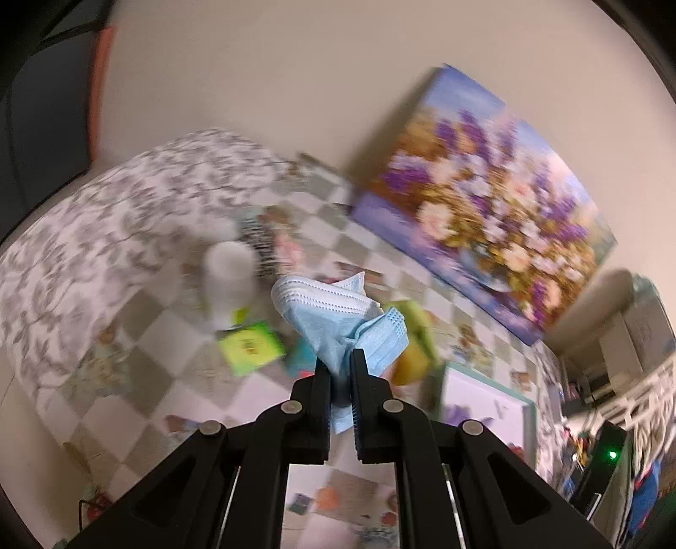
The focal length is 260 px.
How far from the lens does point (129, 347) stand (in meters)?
0.228

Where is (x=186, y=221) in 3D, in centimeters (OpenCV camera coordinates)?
(-24.7, -11.2, 36.4)

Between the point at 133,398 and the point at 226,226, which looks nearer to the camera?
the point at 133,398

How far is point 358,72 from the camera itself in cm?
42.5

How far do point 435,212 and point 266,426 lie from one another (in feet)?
1.667

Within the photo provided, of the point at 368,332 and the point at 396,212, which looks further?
the point at 396,212

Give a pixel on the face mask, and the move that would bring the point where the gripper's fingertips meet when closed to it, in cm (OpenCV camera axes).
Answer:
(338, 312), offset (0.1, -2.4, -1.3)

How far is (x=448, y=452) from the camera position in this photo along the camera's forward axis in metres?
0.061

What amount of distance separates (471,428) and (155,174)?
1.952 feet

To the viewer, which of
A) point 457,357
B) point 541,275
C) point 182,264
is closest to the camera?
point 182,264

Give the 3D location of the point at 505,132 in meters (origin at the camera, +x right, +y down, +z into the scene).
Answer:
(0.334, -0.311, 0.360)

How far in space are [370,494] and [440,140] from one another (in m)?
0.584

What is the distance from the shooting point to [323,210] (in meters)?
0.515

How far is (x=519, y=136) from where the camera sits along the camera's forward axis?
35.3cm

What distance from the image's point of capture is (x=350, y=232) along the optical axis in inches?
19.84

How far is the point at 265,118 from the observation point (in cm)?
55.3

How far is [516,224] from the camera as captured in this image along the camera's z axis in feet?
1.439

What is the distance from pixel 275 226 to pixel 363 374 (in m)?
0.386
